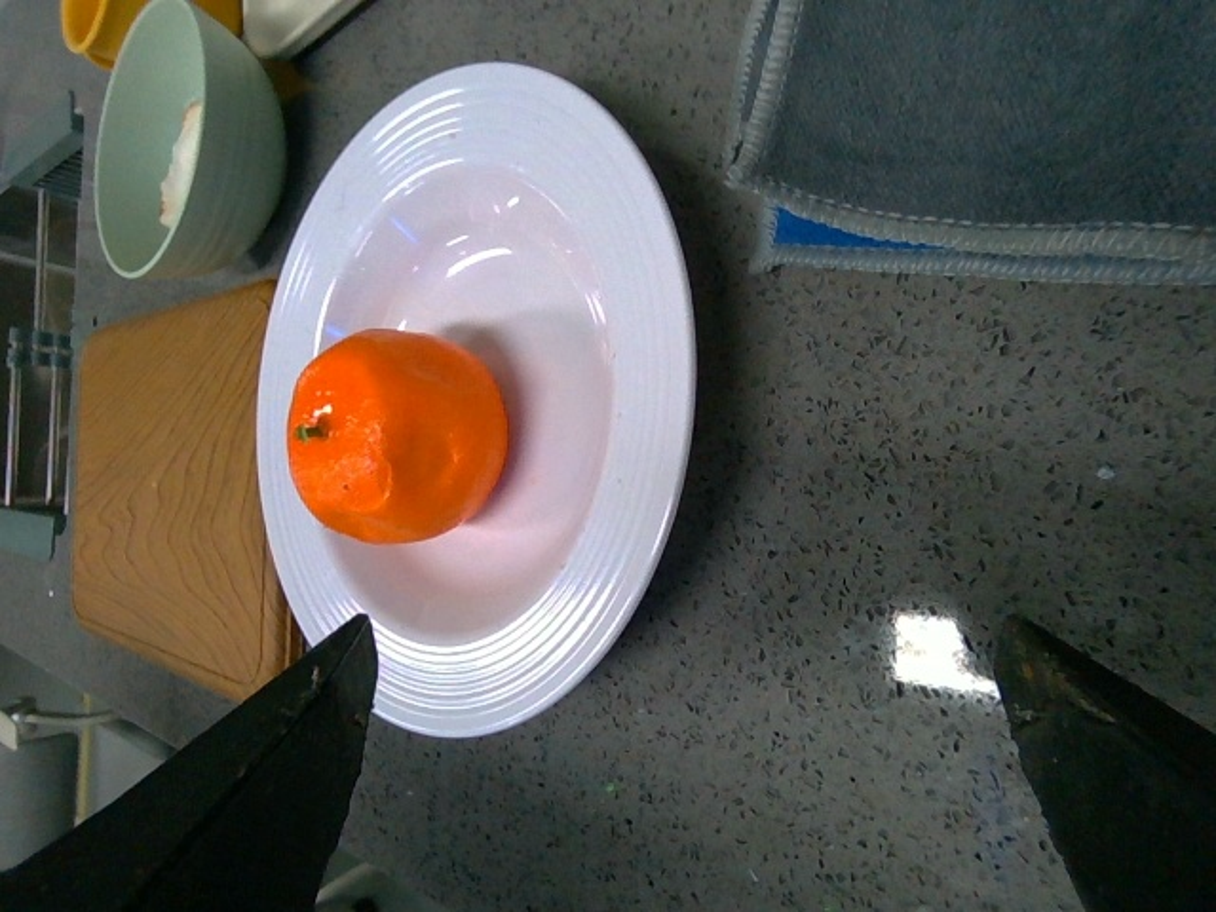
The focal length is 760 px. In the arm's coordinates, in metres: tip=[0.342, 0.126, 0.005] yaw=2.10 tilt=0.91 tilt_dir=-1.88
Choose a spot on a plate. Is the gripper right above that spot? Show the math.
Plate: pixel (491, 217)
Going straight down, the gripper lands at: (933, 597)
Offset right in the picture ≈ -0.140 m
Offset up in the picture ≈ 0.126 m
Picture right, in the arm's axes = (cos(yaw), sin(yaw)) = (cos(2.10), sin(2.10)) = (-0.505, 0.863)
Picture up, in the arm's axes = (-sin(yaw), cos(yaw)) = (-0.863, -0.505)
Move = offset right · picture right + offset up · picture up = -0.140 · (-0.505, 0.863) + 0.126 · (-0.863, -0.505) = (-0.038, -0.184) m
Target = tip + move = (0.342, 0.126) + (-0.038, -0.184) = (0.304, -0.058) m
Distance to move = √((-0.038)² + (-0.184)²) = 0.188 m
Lined up (within 0.02 m)? 0.188 ≥ 0.02, so no
